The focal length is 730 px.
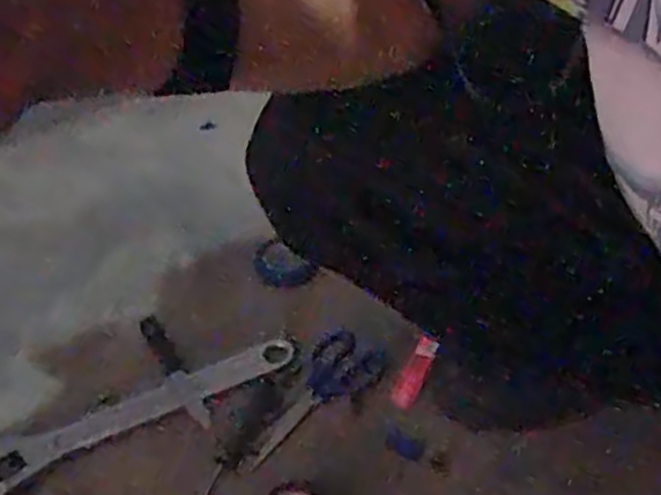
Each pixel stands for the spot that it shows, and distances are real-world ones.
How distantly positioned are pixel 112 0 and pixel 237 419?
0.47m

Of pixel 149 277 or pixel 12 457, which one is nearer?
pixel 12 457

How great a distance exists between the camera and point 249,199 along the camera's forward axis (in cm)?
91.5

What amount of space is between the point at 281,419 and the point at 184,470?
0.10 meters

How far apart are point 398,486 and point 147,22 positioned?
0.45 metres

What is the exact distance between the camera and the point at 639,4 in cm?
23.2

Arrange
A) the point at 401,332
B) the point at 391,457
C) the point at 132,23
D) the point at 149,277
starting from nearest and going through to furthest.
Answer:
1. the point at 132,23
2. the point at 391,457
3. the point at 401,332
4. the point at 149,277

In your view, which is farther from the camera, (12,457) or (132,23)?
(12,457)

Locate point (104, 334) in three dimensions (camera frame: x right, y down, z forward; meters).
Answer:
(-0.240, 0.092, 0.794)

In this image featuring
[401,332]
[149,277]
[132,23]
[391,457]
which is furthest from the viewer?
[149,277]

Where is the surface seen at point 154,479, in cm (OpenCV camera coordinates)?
(-15.5, 20.4, 65.3)

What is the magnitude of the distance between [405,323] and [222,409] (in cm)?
19.1

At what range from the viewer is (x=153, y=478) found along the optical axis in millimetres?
653

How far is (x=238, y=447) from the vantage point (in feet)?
2.19

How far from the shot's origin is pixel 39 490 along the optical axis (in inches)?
25.69

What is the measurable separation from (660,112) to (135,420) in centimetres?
58.1

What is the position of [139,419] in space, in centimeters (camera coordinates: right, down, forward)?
(-18.0, 16.2, 70.0)

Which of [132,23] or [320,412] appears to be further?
[320,412]

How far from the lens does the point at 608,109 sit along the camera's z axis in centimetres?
27.4

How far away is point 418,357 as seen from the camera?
0.69 m

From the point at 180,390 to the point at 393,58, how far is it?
0.46 metres

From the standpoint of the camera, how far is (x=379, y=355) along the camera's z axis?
70.0 cm

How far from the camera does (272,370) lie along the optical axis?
0.72 metres
